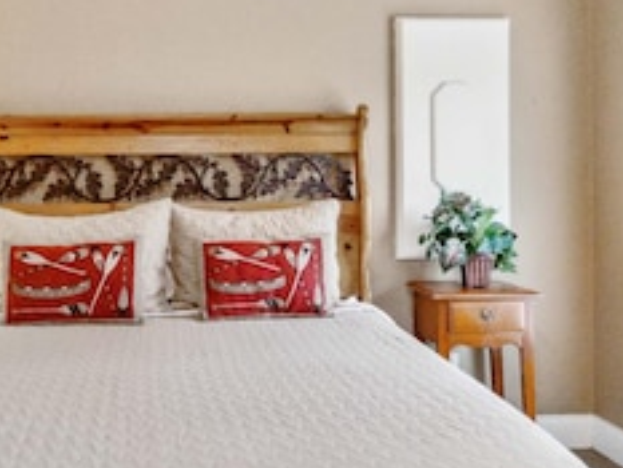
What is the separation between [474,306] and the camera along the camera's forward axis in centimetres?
325

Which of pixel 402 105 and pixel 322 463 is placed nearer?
pixel 322 463

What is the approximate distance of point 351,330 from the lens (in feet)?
8.58

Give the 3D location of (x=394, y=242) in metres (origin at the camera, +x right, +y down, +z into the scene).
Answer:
(0.34, 0.03, 3.58)

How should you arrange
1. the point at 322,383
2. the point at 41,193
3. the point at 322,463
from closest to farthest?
1. the point at 322,463
2. the point at 322,383
3. the point at 41,193

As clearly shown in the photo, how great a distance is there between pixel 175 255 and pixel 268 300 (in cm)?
46

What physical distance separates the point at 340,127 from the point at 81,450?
2.22m

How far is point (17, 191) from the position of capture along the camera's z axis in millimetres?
3224

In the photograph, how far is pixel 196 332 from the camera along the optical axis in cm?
256

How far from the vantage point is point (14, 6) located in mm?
3244

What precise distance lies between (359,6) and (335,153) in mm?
649

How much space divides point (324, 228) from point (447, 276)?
2.55 ft

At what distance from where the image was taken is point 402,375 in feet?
6.71

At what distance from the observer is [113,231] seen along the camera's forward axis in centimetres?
293

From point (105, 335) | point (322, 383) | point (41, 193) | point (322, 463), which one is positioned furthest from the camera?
point (41, 193)

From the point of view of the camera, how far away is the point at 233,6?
341 centimetres

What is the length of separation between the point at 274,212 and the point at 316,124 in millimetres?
525

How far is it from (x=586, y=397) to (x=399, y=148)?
4.53 feet

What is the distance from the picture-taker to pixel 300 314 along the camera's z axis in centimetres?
287

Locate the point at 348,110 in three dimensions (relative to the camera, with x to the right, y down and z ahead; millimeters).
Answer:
(143, -531, 3520)

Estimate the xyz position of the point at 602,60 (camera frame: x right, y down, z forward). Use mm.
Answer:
(1219, -747, 3645)

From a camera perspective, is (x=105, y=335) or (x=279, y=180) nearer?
(x=105, y=335)
